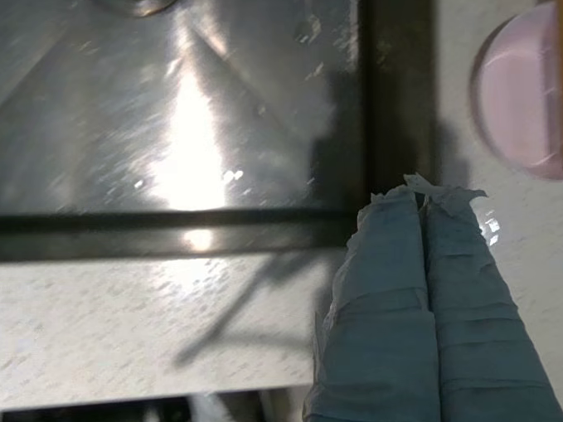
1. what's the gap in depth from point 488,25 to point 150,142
~20.5 centimetres
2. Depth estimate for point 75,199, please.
~58.7 centimetres
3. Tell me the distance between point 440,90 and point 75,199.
~38.9 centimetres
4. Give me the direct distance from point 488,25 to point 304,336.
~26.7 centimetres
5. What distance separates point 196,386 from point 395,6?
~35.5 centimetres
